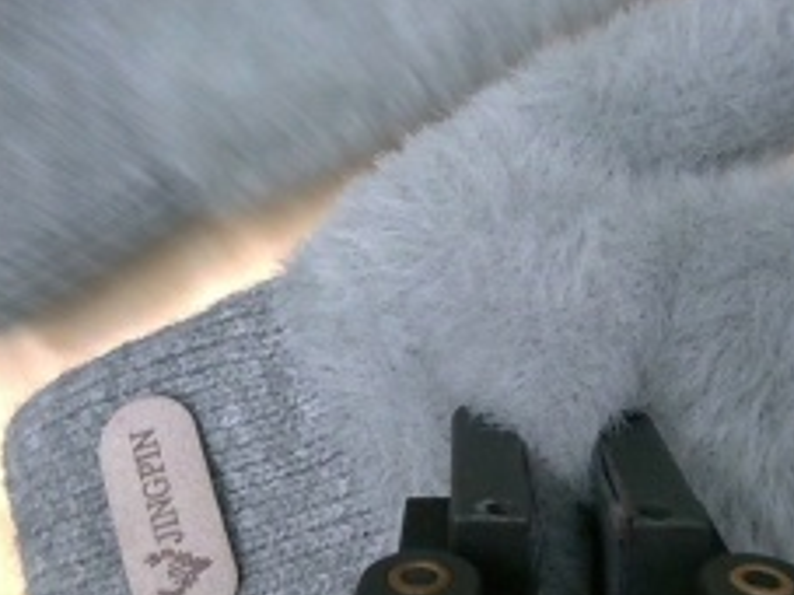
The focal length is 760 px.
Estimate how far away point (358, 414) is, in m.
0.10
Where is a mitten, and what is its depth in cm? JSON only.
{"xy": [85, 110], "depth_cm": 15.0}
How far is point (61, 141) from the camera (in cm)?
15.0
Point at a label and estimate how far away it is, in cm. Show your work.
Position in the image: (152, 456)
Opposite edges: (116, 530), (214, 502)
Span in the image = sqrt((214 - 116)**2 + (530 - 502)**2) = 102 px
Physical span ~ 1.4 cm
Depth = focal length * physical span / span in the image = 760 * 1.4 / 102 = 10.4 cm
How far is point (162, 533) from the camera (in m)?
0.10
